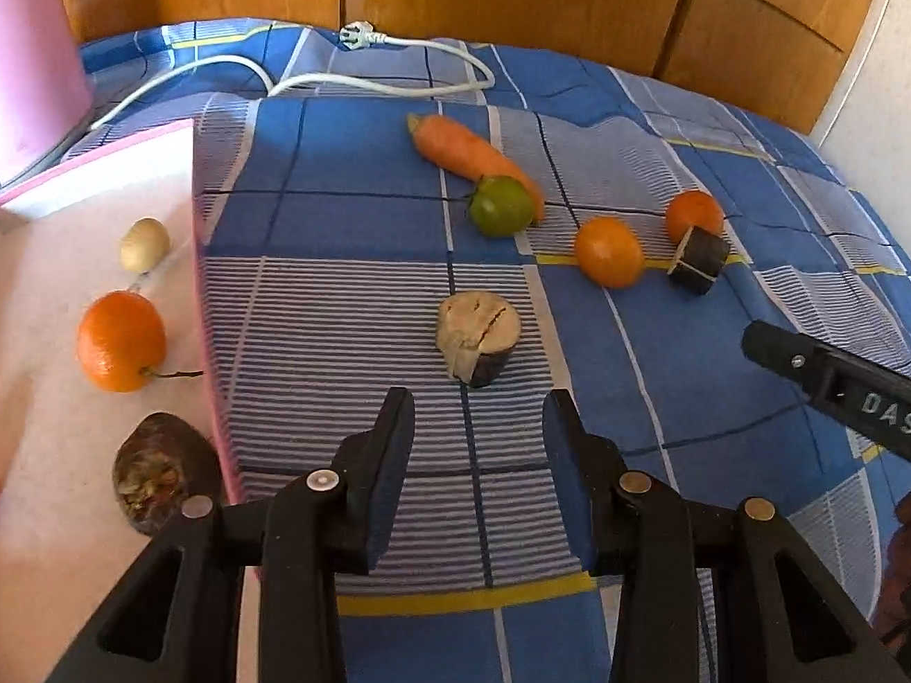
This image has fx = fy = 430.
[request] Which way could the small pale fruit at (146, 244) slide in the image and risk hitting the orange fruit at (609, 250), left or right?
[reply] right
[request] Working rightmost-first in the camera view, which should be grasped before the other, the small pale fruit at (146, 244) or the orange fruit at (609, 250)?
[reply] the orange fruit
